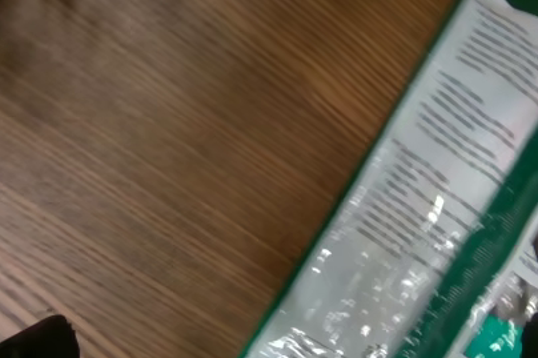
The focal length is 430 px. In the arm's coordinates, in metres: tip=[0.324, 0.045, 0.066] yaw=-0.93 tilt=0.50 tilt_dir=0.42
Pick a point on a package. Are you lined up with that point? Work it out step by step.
Package: at (530, 173)
Going straight down, the gripper lands at: (276, 278)
Offset right in the picture ≈ 0.102 m
Offset up in the picture ≈ 0.043 m
Picture right, in the arm's axes = (cos(yaw), sin(yaw)) = (cos(-0.93), sin(-0.93)) = (0.598, -0.802)
Picture up, in the arm's axes = (-sin(yaw), cos(yaw)) = (0.802, 0.598)
Move = offset right × picture right + offset up × picture up = 0.102 × (0.598, -0.802) + 0.043 × (0.802, 0.598) = (0.095, -0.056) m
Target = tip + move = (0.324, 0.045) + (0.095, -0.056) = (0.419, -0.011) m
Length of the move = √(0.095² + (-0.056)²) = 0.110 m
Lined up (within 0.02 m)? 0.110 ≥ 0.02, so no
